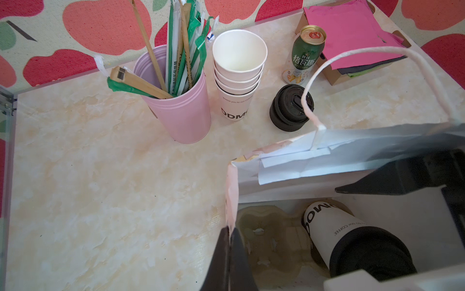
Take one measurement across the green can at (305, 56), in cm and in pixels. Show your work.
Actual size ≈ 5.9 cm
Edge pixels: (291, 49), (316, 61)
Size in pixels = sqrt((316 - 291)^2 + (61 - 49)^2) = 28 px
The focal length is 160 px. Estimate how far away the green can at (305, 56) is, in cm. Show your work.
Distance = focal length * actual size / size in pixels = 160 * 5.9 / 28 = 33.7 cm
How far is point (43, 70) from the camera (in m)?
0.423
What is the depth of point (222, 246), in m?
0.077
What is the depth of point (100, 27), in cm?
40.0
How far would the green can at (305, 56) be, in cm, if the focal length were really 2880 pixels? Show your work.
Distance = focal length * actual size / size in pixels = 2880 * 5.9 / 28 = 606.9 cm
